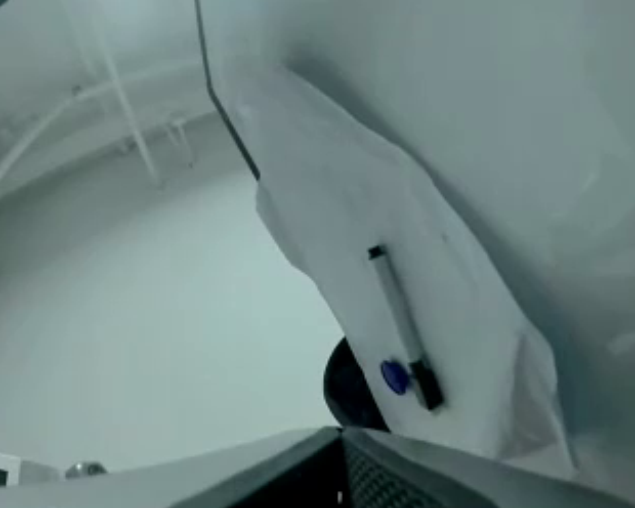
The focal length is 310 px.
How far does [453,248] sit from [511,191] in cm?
3.4

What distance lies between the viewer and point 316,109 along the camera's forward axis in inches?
6.50

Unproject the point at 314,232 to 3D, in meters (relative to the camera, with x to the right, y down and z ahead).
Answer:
(-0.003, -0.018, 0.257)

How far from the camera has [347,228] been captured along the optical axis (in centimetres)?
20.1

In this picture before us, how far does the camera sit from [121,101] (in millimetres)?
1438

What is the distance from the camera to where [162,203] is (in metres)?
1.894

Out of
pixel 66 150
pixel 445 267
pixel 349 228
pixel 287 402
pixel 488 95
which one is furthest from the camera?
pixel 66 150

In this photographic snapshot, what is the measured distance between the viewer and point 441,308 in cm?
14.0

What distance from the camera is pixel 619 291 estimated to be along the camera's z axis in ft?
0.202

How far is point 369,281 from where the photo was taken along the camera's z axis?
204mm

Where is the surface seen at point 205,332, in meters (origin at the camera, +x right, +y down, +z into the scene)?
(-0.567, 0.391, 1.485)

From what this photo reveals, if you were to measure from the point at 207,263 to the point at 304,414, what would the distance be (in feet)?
3.151

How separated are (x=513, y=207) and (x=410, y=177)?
4.8 cm

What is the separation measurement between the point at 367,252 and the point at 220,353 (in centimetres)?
142.7

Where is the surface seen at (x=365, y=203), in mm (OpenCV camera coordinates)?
(26, -28, 169)

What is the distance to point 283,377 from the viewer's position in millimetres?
1389

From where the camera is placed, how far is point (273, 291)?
5.311ft

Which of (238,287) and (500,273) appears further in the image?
(238,287)

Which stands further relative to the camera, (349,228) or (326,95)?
(349,228)

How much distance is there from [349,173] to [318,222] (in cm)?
7.3

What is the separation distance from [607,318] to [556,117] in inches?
2.30

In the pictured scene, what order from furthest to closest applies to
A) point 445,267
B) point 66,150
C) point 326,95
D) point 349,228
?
1. point 66,150
2. point 349,228
3. point 326,95
4. point 445,267
